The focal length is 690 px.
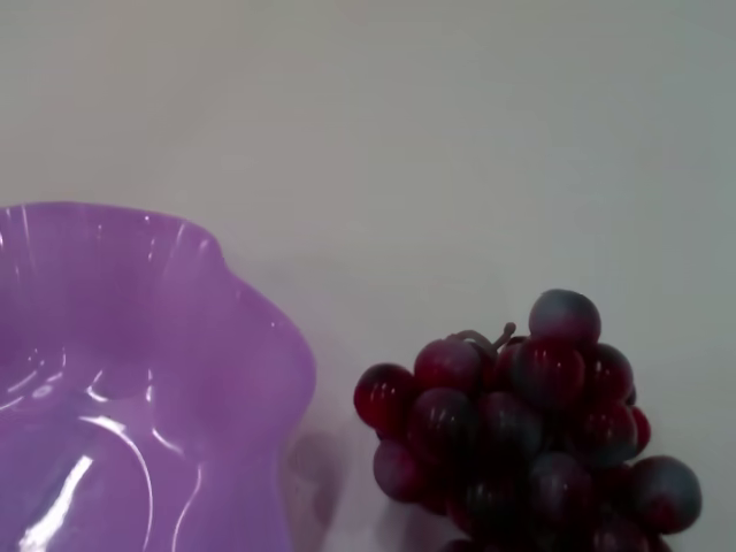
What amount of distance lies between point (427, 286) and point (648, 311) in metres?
0.086

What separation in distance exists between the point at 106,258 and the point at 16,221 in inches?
1.40

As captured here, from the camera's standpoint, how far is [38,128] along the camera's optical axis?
0.401 m

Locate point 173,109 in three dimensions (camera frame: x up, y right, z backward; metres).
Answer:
(0.095, -0.115, -0.398)

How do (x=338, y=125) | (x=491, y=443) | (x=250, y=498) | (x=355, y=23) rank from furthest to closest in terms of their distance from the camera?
1. (x=355, y=23)
2. (x=338, y=125)
3. (x=250, y=498)
4. (x=491, y=443)

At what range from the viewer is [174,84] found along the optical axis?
0.416 meters

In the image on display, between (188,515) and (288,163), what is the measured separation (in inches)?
7.26

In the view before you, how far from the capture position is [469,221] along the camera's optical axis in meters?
0.313

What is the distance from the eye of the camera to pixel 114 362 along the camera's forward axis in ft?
0.896

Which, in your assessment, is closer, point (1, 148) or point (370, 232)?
point (370, 232)

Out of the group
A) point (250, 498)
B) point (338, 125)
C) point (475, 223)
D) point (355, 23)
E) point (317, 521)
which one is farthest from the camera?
point (355, 23)

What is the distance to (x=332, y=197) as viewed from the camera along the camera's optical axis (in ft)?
1.095

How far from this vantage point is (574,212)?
12.20 inches

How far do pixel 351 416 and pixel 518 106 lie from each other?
198 millimetres

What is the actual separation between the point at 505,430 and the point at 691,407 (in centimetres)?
10.5

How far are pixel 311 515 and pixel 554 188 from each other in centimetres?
18.3

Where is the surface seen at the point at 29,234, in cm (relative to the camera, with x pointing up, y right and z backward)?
(1.6, -13.1, -26.5)

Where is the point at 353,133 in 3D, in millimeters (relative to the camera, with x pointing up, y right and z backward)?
(75, -12, -366)

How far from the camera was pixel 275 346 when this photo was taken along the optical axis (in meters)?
0.225

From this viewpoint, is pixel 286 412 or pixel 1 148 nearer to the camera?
pixel 286 412

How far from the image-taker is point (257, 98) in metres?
0.397

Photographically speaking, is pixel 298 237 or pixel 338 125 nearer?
pixel 298 237

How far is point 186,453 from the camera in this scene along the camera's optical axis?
0.248 m
